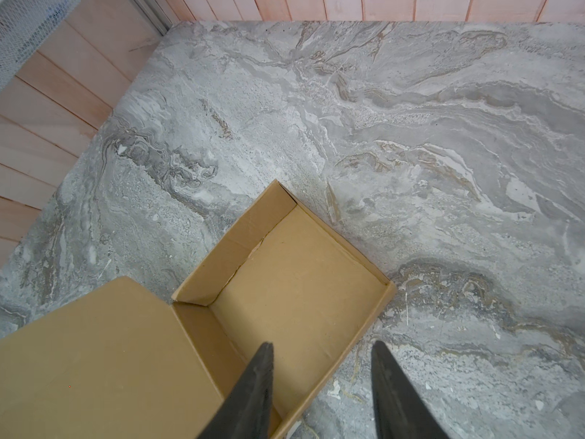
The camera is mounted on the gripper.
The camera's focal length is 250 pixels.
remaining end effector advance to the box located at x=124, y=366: 2.5 inches.
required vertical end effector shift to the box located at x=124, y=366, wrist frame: Down 4.1 inches.
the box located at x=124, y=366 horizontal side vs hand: Left.
